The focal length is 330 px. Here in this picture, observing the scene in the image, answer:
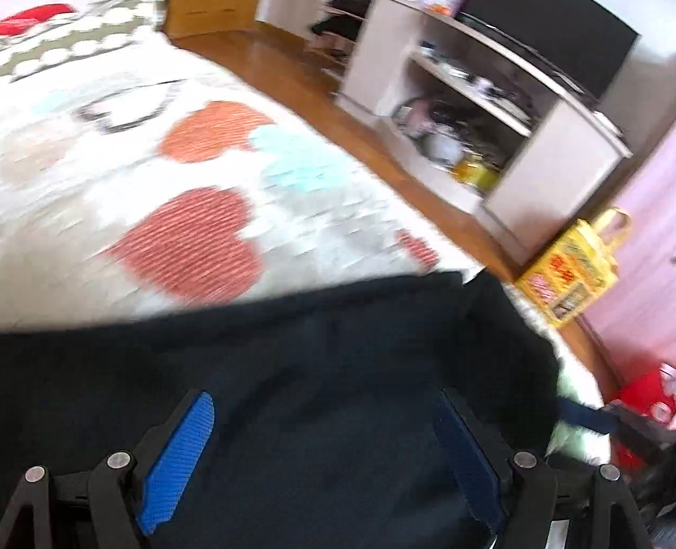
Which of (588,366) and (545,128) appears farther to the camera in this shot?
(588,366)

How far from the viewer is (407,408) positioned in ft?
0.518

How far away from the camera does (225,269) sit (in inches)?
7.20

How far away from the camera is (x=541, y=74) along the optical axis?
32.18 inches

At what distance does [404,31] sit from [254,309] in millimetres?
1462

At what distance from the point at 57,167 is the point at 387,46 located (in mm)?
1449

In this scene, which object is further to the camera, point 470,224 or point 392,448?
point 470,224

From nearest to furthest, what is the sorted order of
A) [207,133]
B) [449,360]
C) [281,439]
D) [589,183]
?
[281,439]
[449,360]
[207,133]
[589,183]

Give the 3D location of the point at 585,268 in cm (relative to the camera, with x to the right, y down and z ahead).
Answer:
(85.2, -4.3, 89.7)

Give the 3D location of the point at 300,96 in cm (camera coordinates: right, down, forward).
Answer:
(-18.9, -95.0, 156.4)

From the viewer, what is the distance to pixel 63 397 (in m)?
0.103

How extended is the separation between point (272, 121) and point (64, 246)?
21.1cm

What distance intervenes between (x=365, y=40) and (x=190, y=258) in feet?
5.101

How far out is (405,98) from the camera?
4.596 ft

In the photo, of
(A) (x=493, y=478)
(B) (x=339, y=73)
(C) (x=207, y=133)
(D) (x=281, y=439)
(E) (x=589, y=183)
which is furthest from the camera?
(B) (x=339, y=73)

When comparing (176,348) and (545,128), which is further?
(545,128)

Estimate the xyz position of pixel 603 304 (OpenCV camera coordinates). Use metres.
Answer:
(1.125, 0.096, 1.049)

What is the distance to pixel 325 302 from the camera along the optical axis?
181 millimetres

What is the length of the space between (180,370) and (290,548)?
0.308 feet

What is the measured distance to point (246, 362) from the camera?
0.474ft

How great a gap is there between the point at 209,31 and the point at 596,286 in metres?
3.042

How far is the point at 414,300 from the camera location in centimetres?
19.3

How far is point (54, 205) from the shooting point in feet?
0.546
